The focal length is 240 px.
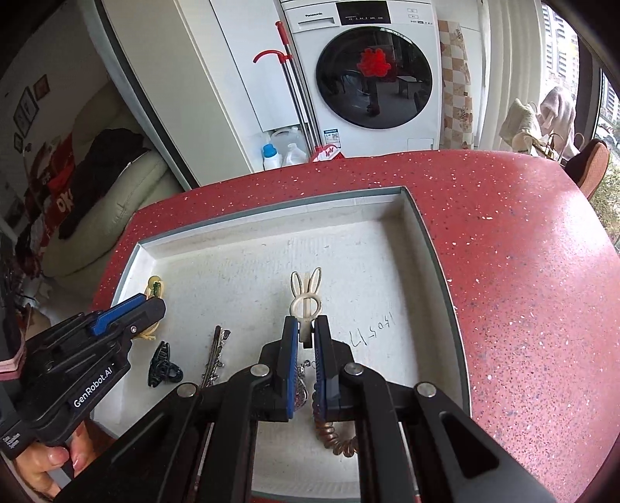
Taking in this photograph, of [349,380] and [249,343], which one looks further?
[249,343]

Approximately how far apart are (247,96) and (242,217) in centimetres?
97.5

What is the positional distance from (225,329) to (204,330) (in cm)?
2.2

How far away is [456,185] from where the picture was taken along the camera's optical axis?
0.209 m

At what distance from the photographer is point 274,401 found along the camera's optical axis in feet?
0.215

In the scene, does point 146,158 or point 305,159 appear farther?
point 305,159

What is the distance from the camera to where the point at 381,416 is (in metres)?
0.052

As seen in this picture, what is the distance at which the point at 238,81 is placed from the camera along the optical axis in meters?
0.759

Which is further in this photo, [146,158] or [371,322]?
[146,158]

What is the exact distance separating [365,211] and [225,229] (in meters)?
0.131

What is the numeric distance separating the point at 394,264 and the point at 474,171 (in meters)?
0.178

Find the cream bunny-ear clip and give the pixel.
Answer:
(306, 298)

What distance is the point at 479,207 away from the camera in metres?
0.187

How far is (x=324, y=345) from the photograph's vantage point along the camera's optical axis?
9.0 centimetres

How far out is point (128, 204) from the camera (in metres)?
0.625

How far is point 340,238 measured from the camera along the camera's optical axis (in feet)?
0.662

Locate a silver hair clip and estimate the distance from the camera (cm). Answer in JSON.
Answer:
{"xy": [215, 358], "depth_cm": 15.8}

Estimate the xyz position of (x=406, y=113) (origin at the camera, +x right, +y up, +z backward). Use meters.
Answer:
(0.458, 0.673, -0.831)

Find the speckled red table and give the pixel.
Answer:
[523, 271]

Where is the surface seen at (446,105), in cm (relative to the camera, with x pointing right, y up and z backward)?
(67.6, 75.5, -79.0)

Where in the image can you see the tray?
(434,247)
